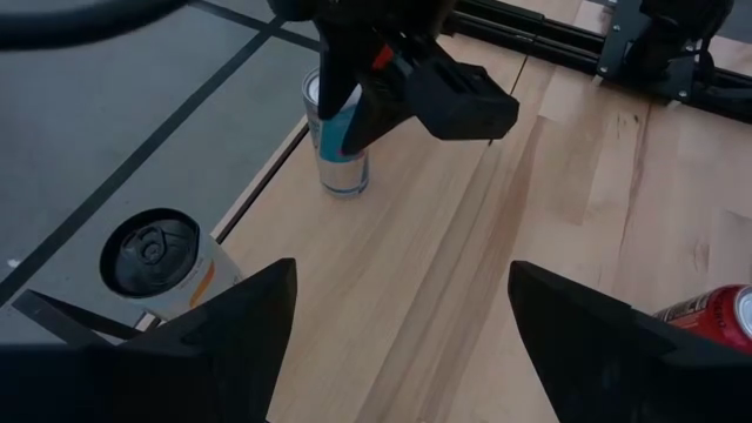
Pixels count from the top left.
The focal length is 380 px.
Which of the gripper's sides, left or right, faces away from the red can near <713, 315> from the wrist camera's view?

left

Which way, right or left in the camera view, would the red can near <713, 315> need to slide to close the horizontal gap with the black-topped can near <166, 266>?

left

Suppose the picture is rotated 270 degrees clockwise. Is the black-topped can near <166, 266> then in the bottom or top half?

bottom

